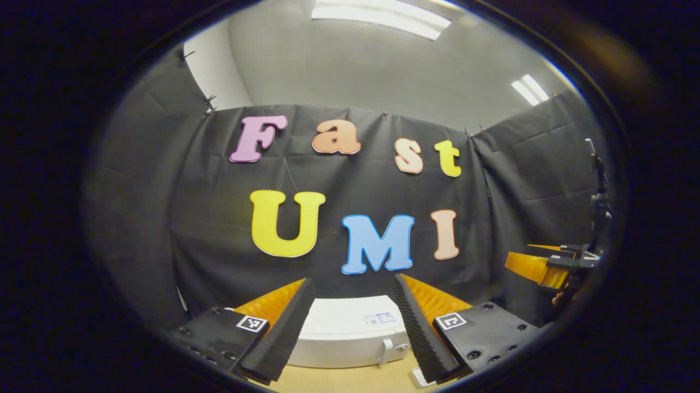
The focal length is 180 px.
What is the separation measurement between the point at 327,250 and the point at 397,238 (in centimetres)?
33.7

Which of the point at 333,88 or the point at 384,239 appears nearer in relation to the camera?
the point at 384,239

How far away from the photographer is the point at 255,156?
76.9cm

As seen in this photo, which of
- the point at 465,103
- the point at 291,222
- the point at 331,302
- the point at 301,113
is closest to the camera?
the point at 331,302

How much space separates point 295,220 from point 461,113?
275.5 cm

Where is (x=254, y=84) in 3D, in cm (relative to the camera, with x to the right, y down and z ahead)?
(-142.3, -195.0, 174.2)

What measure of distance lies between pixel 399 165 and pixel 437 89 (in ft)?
6.100

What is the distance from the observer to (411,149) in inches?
36.37

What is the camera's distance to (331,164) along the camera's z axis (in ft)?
2.718

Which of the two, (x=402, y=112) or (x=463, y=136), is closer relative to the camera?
(x=463, y=136)

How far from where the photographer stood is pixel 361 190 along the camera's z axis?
827 mm

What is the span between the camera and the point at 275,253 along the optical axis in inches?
26.15

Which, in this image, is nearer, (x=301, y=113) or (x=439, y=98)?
(x=301, y=113)

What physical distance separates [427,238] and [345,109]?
96.3 cm

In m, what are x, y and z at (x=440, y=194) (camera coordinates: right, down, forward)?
(0.509, -0.035, 0.893)

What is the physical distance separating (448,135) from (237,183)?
1.371 m

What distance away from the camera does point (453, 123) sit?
2.176 m

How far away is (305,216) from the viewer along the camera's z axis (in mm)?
741

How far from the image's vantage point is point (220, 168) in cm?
70.6

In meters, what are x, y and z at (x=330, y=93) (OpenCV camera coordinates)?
(-0.281, -1.699, 2.026)

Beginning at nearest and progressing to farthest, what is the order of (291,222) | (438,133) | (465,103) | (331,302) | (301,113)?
(331,302) < (291,222) < (301,113) < (438,133) < (465,103)

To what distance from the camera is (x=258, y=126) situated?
2.652 feet

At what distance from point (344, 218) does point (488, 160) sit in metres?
1.103
